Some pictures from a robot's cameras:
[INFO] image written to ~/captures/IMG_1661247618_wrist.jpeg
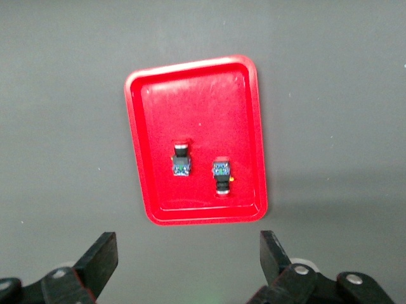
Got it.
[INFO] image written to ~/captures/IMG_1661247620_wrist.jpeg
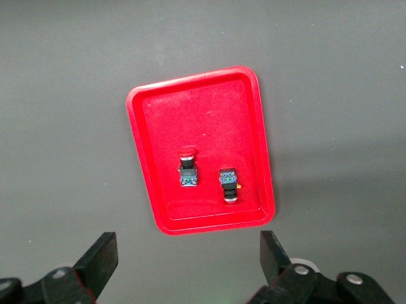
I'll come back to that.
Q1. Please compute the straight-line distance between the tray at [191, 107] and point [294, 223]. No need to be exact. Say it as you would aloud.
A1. Three hundred thirty-eight millimetres.

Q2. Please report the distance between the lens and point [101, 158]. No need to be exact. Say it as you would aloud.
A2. Five hundred fifty-two millimetres.

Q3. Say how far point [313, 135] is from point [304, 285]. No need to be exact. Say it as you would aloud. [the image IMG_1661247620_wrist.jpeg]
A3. Four hundred forty-eight millimetres.

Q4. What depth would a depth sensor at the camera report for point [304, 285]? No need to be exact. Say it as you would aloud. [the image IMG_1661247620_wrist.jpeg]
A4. Ninety-five millimetres.

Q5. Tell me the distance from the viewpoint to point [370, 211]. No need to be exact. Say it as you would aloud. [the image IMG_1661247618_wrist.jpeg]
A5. Four hundred ninety-five millimetres.

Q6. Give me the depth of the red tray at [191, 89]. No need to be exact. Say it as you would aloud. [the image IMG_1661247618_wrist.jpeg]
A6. Five hundred two millimetres.

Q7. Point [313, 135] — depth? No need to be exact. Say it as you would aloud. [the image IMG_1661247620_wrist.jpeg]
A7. Four hundred ninety-six millimetres.

